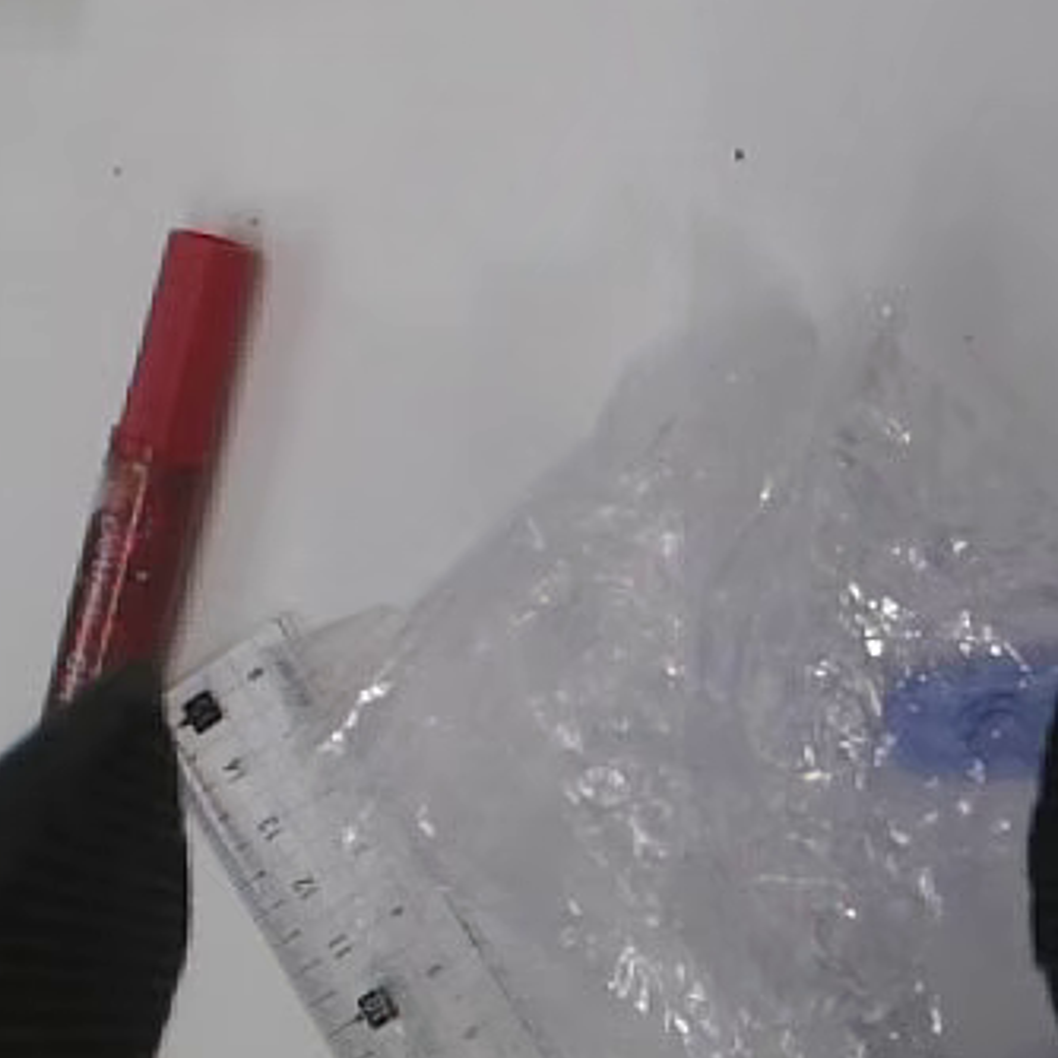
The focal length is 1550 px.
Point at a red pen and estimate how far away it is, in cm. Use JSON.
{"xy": [150, 486], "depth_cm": 22.0}
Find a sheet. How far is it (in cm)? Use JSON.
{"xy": [764, 720], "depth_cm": 21.8}
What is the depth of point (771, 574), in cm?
21.6
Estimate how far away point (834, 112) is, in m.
0.209
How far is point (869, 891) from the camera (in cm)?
21.7
